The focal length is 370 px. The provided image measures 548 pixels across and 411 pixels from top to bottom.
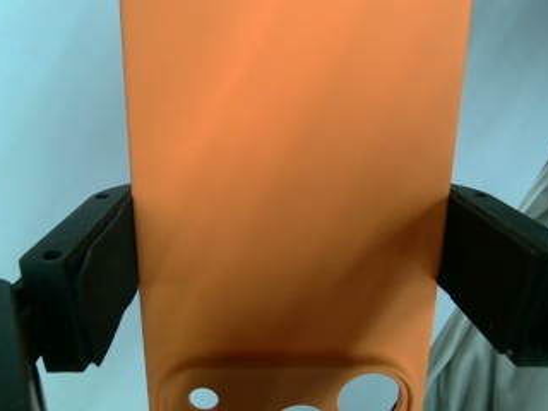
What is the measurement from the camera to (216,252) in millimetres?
82

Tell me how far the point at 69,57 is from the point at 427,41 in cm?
16.2

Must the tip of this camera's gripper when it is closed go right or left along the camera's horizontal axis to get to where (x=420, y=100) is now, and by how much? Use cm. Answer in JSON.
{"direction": "right", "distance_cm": 2.4}

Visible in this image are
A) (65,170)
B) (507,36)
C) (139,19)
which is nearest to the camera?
(139,19)

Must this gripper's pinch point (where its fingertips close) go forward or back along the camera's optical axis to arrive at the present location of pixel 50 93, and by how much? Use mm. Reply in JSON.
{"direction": "forward", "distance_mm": 59}

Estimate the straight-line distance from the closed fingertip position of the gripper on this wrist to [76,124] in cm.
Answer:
12.6

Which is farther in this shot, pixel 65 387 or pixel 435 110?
pixel 65 387

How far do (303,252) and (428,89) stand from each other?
4.3 centimetres

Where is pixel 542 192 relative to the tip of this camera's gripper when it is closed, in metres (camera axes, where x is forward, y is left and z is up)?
(0.162, -0.188, 0.011)

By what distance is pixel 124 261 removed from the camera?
0.257 feet

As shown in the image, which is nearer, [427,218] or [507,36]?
[427,218]

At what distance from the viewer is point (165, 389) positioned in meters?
0.090

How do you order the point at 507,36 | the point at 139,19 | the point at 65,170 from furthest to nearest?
1. the point at 507,36
2. the point at 65,170
3. the point at 139,19

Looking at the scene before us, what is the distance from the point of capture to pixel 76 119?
174 mm

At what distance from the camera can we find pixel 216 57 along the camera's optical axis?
7.3 centimetres

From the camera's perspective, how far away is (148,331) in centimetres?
8.7

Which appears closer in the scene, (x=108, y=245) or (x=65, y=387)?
(x=108, y=245)

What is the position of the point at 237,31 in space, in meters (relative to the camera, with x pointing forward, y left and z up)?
(0.072, 0.007, 0.034)

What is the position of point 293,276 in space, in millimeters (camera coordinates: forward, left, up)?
(85, -4, -16)

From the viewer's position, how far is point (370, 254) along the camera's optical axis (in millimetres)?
85

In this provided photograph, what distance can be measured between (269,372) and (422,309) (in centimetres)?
3.9

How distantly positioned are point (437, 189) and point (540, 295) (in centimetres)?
2.9

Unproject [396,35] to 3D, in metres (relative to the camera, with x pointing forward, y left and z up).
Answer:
(0.075, -0.024, 0.034)

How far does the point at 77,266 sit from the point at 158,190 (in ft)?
0.075

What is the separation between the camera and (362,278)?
8.6 cm

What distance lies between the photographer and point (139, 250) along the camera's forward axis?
0.082 metres

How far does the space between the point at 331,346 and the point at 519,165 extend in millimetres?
200
